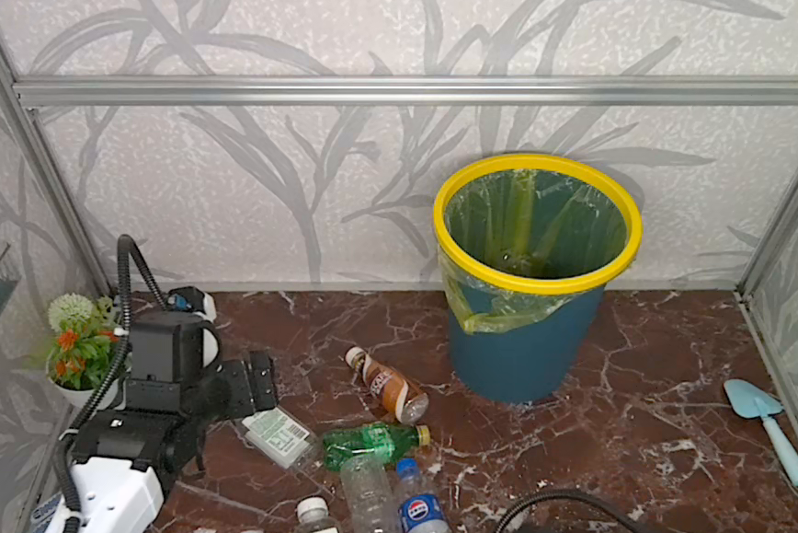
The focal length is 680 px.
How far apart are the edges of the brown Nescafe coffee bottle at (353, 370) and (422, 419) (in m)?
0.138
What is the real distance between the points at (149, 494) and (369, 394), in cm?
55.8
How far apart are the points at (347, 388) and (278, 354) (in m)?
0.141
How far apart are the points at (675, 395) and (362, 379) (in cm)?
50.7
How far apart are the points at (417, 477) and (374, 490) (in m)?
0.099
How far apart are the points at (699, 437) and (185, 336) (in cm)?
79.9
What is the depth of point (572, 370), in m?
1.121
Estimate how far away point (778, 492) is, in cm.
98.2
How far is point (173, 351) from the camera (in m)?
0.595
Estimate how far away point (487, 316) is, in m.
0.913
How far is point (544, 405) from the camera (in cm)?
108.4
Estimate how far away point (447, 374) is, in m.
1.124
